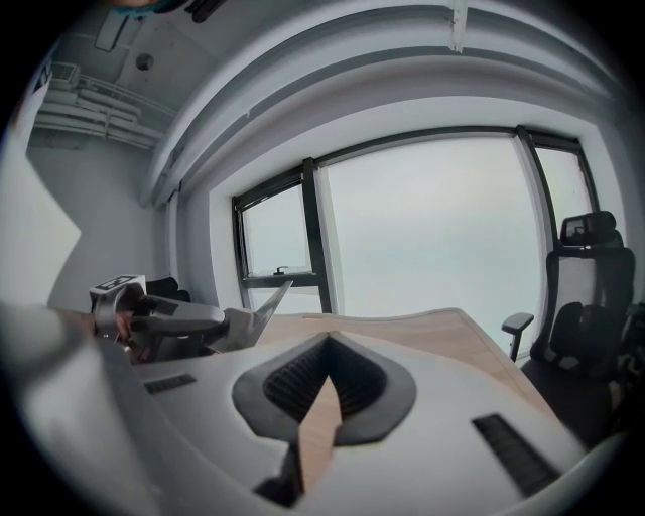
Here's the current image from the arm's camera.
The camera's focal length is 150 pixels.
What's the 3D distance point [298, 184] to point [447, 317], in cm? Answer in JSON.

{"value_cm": 123.7}

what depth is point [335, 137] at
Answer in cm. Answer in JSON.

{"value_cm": 82.8}

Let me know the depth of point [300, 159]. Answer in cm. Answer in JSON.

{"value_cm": 102.7}

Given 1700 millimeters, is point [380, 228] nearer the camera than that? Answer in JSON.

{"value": true}

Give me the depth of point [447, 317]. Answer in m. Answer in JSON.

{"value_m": 0.484}

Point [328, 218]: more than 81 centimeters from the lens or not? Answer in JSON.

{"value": true}

